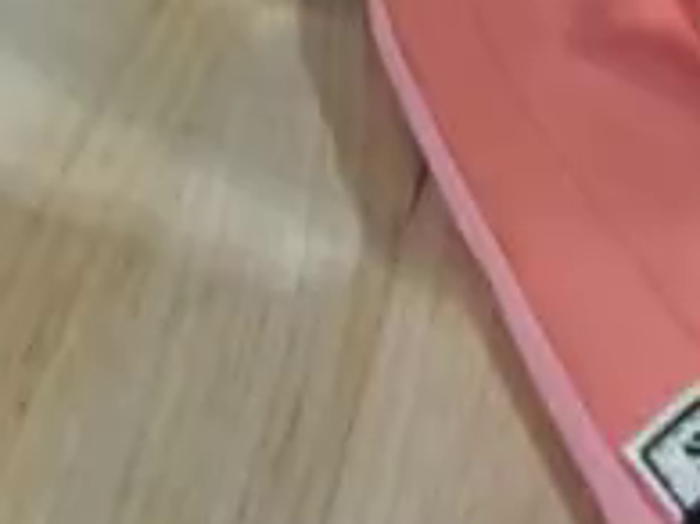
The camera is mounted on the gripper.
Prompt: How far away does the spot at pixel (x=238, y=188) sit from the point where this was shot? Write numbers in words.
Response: eleven inches

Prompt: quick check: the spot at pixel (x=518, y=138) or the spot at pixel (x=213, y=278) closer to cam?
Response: the spot at pixel (x=518, y=138)

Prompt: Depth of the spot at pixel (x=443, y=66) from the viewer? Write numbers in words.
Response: ten inches

